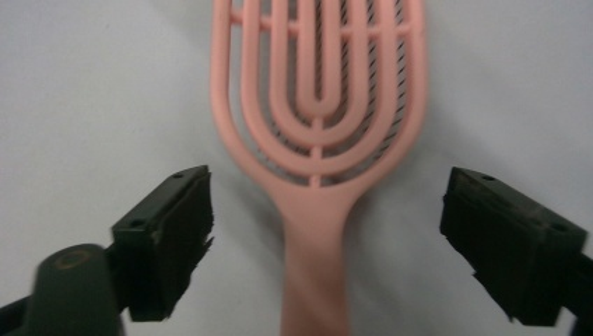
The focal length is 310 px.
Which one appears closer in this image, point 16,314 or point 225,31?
point 16,314

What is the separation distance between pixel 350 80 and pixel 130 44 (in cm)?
10.4

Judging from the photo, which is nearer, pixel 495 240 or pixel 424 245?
pixel 495 240

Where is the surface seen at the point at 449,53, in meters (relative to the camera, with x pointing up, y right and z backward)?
(0.051, 0.069, -0.136)

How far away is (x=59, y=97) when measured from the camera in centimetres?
13.6

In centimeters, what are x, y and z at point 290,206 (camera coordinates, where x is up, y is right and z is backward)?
(-1.3, -0.2, -10.4)

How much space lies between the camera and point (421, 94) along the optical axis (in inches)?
3.97

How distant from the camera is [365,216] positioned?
12.7 centimetres

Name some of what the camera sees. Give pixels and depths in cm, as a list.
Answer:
- hairbrush (318, 140): 10.3 cm

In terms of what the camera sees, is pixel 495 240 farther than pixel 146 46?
No

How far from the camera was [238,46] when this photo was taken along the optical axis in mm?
136

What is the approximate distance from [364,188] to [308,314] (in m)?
0.04

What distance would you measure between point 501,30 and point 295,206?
12.4 centimetres

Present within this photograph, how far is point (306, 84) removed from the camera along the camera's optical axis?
0.10 m

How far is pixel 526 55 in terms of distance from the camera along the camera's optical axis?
13.5 centimetres

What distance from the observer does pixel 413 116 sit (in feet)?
0.33

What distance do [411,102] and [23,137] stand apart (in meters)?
0.16

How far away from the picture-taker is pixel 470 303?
0.12 metres
